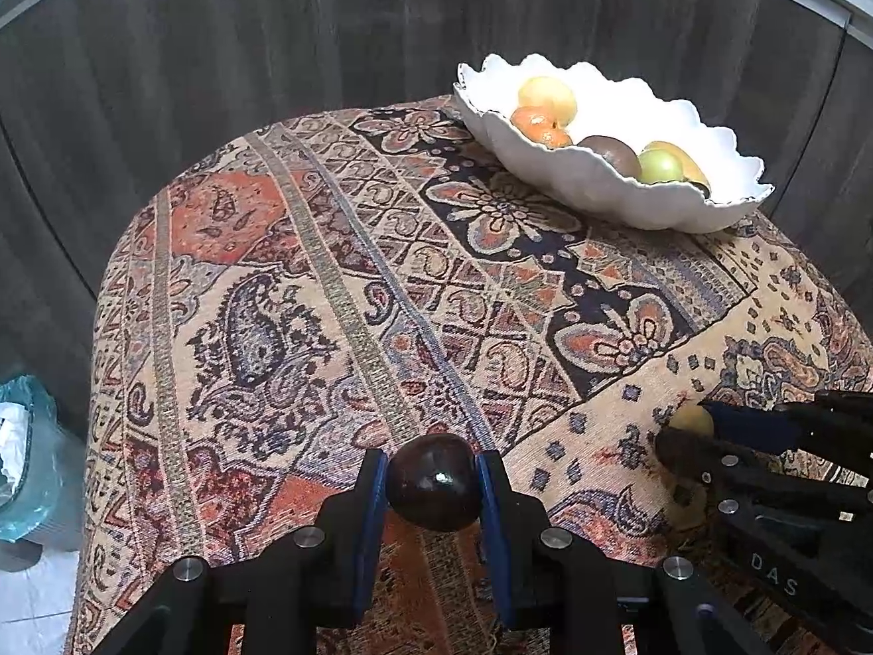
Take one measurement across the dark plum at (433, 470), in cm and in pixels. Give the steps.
Real size ≈ 2.8 cm
Edge pixels: (433, 433), (433, 530)
Size in the image = 530 − 433 = 97 px
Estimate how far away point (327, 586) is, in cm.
6.6
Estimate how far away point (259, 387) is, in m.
0.18
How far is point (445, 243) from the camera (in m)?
0.25
